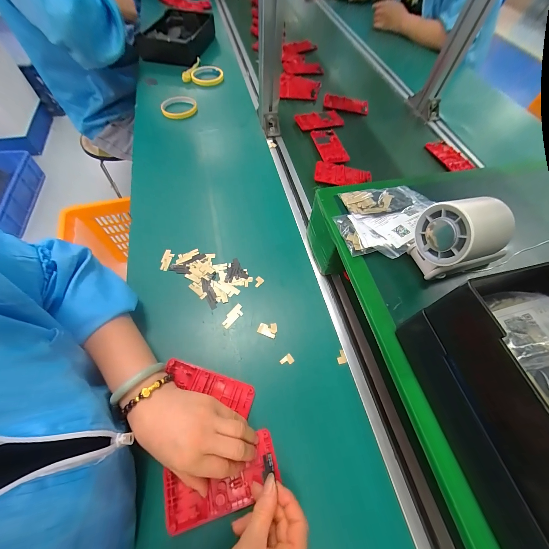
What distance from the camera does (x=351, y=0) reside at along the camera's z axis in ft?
3.203

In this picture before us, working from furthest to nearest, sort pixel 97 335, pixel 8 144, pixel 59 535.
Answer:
pixel 8 144, pixel 97 335, pixel 59 535

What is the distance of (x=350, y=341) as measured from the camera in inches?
14.35

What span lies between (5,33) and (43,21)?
159.0 cm

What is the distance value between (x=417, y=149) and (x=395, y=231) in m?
0.463

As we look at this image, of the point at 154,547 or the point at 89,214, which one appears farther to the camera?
the point at 89,214

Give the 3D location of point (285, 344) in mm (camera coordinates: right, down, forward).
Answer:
(42, 275, 972)

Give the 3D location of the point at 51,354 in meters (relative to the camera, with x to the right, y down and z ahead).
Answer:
(-0.206, 0.074, 0.227)

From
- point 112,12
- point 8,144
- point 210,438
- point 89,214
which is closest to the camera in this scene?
point 210,438

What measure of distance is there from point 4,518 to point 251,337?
0.872m

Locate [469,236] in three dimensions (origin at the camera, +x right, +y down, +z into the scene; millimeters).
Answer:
(174, -34, 219)

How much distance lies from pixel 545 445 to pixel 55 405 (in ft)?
1.555

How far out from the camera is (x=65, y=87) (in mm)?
769

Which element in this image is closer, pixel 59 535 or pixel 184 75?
pixel 59 535

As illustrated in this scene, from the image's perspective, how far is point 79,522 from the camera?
0.585ft

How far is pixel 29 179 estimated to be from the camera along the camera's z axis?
1.427 metres

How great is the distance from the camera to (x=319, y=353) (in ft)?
3.003

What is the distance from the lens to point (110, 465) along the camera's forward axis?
0.696 ft

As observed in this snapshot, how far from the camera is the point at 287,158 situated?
557 millimetres

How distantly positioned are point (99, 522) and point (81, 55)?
970 millimetres

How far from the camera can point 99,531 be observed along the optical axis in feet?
0.635

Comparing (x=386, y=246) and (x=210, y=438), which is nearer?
(x=210, y=438)

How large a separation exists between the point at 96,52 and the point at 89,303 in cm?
73.9
